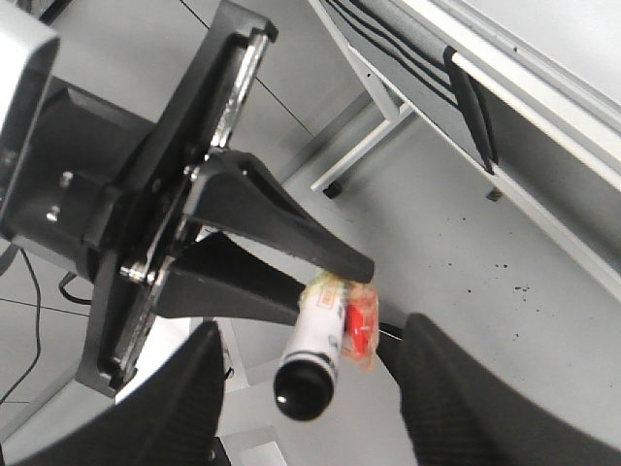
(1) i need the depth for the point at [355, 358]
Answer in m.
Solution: 0.167 meters
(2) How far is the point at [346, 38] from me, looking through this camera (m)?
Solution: 0.855 meters
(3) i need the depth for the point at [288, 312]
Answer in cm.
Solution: 17.5 centimeters
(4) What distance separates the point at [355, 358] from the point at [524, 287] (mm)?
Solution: 981 millimeters
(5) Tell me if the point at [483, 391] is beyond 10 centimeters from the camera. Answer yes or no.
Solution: No
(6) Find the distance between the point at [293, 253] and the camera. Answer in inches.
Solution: 6.7 inches
